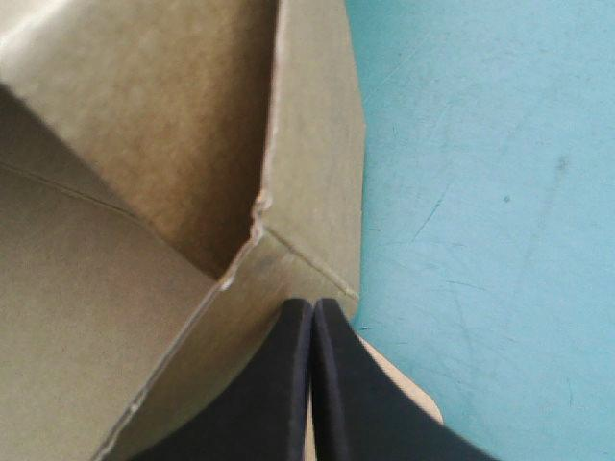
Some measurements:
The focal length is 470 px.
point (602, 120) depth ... 273 mm
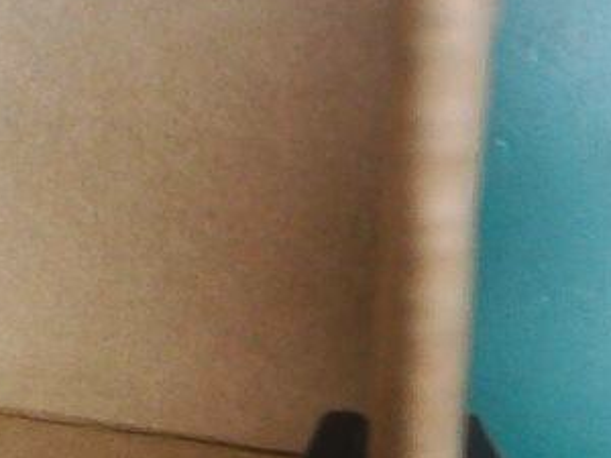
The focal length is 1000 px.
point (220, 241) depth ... 169 mm
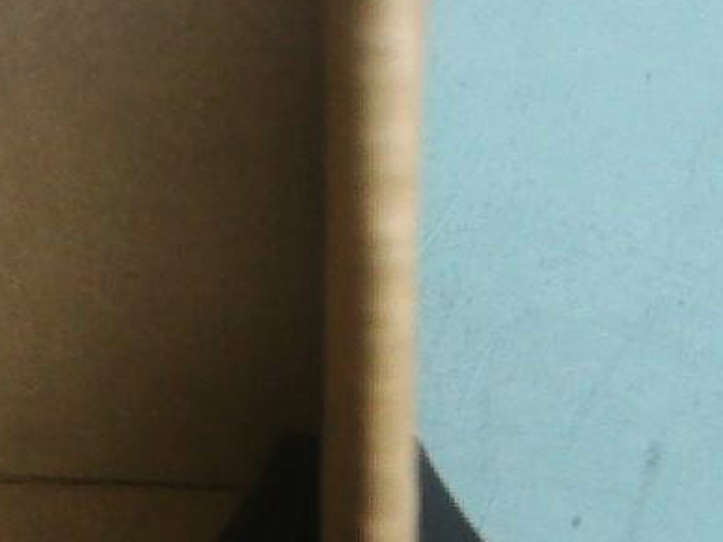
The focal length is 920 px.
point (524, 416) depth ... 331 mm
